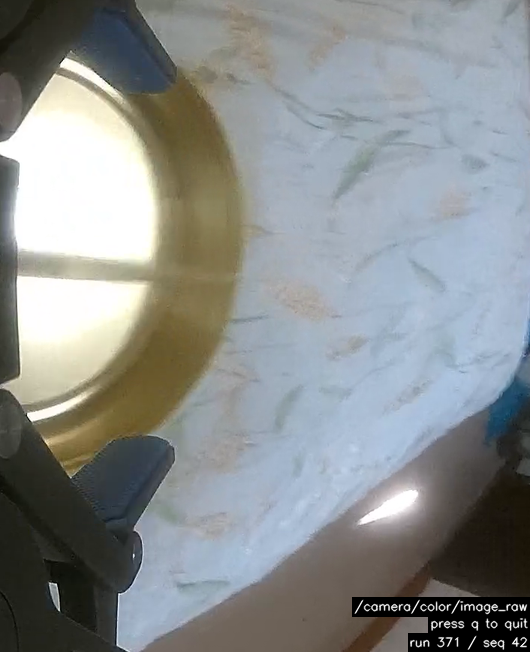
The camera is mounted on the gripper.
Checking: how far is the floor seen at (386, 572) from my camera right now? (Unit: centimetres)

~211.0cm

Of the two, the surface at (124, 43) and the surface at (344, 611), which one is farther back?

The surface at (344, 611)

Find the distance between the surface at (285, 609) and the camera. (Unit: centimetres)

~165.1cm

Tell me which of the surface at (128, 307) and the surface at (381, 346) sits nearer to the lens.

The surface at (128, 307)

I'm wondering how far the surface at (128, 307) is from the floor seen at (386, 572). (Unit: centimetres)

~206.5cm

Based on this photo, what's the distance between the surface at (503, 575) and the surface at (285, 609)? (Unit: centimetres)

~117.9cm

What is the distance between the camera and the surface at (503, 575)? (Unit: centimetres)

~221.9cm

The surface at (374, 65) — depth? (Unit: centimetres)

~54.4cm

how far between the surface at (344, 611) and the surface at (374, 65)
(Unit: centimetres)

~196.1cm

